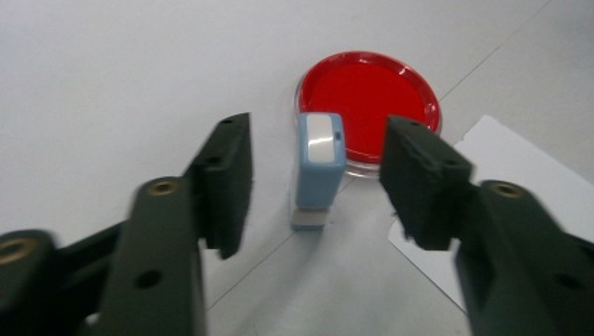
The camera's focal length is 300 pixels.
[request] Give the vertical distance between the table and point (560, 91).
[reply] It's 0.000 m up.
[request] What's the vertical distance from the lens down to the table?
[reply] It's 0.134 m up.
